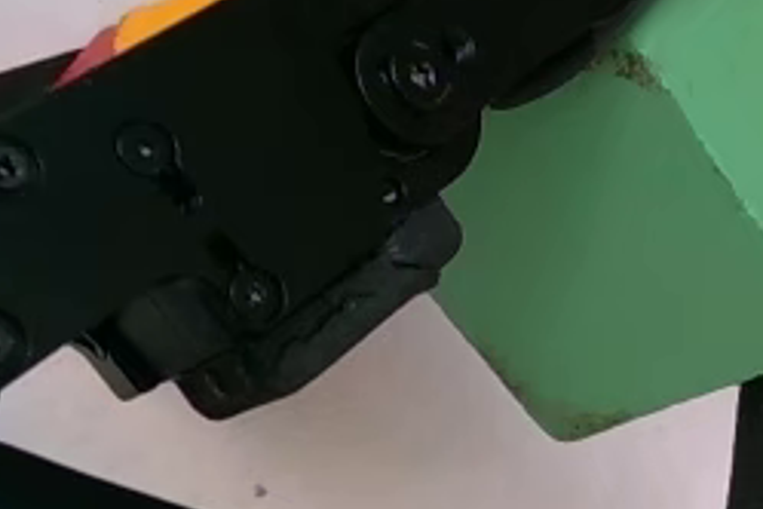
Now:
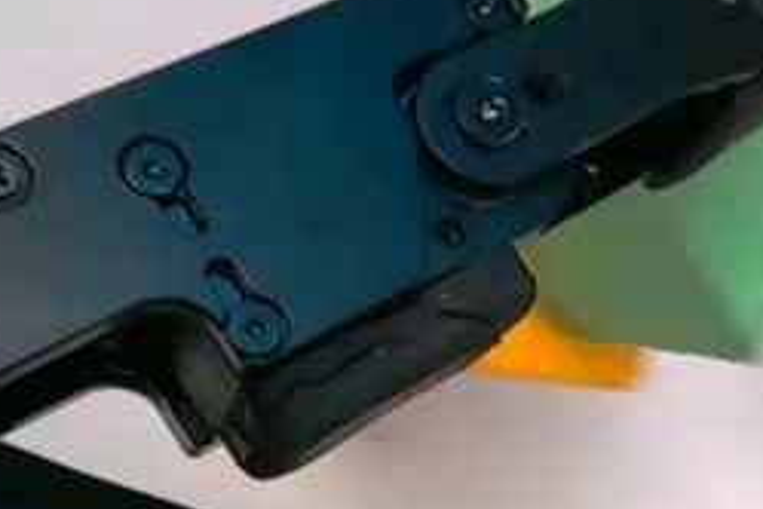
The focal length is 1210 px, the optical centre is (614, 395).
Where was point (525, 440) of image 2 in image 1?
[433, 373]
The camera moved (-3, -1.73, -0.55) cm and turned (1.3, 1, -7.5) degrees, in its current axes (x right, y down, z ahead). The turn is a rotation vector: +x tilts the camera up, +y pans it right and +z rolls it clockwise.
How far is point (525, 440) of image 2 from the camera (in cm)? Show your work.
In image 1: (433, 373)
Lens distortion: small
Without the rotation = (433, 373) rotated by (-1.3, -1, 7.5) degrees = (414, 375)
Parallax in x = 414 − 525 = -111 px
Pixels from centre = 414 − 614 = -200 px
Depth = (focal length × move right − pixels from centre × move ahead) / parallax = (1210 × (-3) − (-200) × (-0.55)) / (-111) = (-3630 − 110) / (-111) = -3740 / (-111) = 33.7 cm
